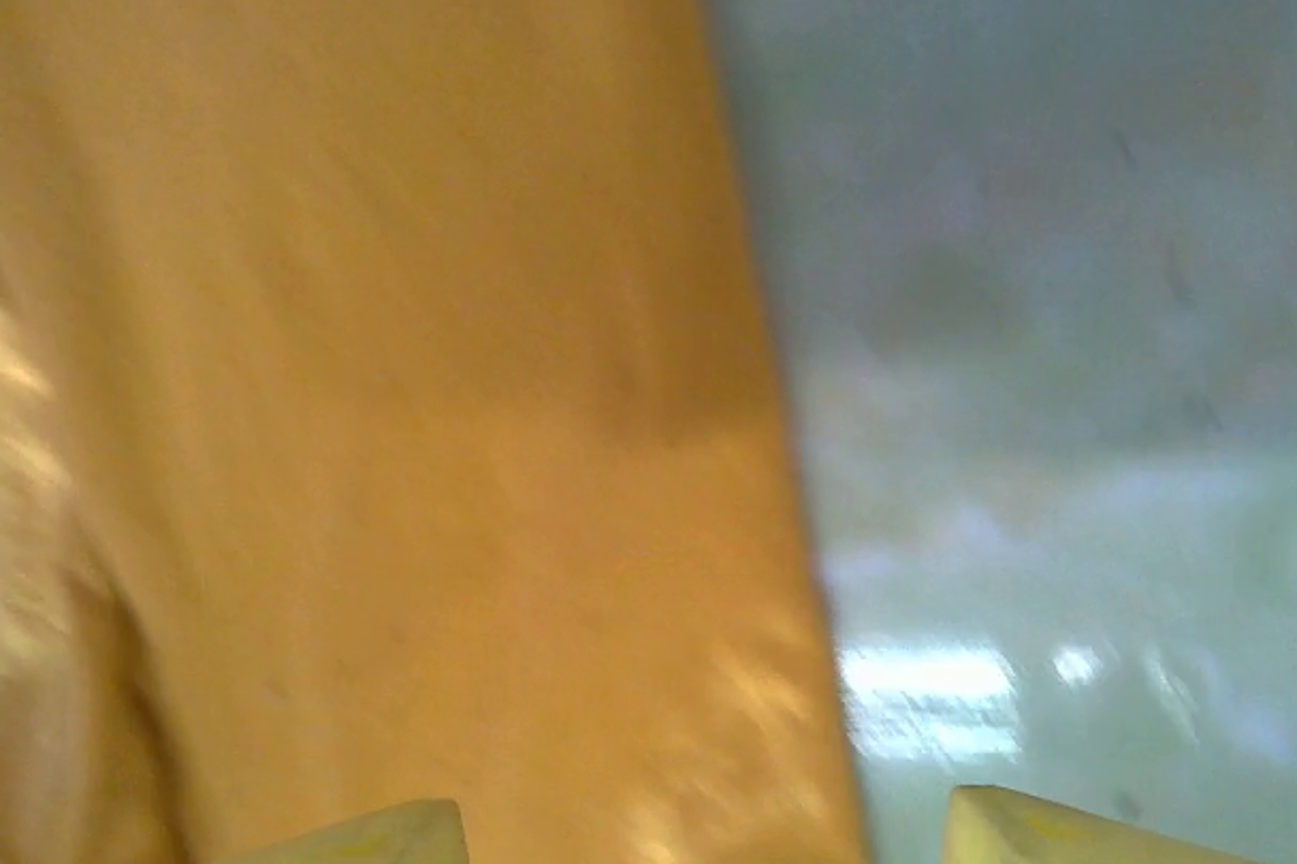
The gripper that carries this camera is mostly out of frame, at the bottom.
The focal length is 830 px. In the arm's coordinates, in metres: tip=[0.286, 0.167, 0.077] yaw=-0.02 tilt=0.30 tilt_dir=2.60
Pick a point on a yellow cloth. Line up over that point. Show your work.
Yellow cloth: pixel (380, 282)
Spot straight below the gripper: (790, 612)
Offset right in the picture: about -0.074 m
Offset up in the picture: about 0.060 m
Picture right, in the arm's axes = (cos(yaw), sin(yaw)) = (cos(-0.02), sin(-0.02)) = (1.000, -0.020)
Picture up, in the arm's axes = (-sin(yaw), cos(yaw)) = (0.020, 1.000)
Move = offset right * picture right + offset up * picture up = -0.074 * (1.000, -0.020) + 0.060 * (0.020, 1.000) = (-0.073, 0.061) m
New position = tip + move = (0.286, 0.167) + (-0.073, 0.061) = (0.213, 0.228) m
Length of the move = sqrt((-0.073)^2 + 0.061^2) = 0.095 m
Lined up before the move (within 0.02 m)? 0.095 >= 0.02, so no
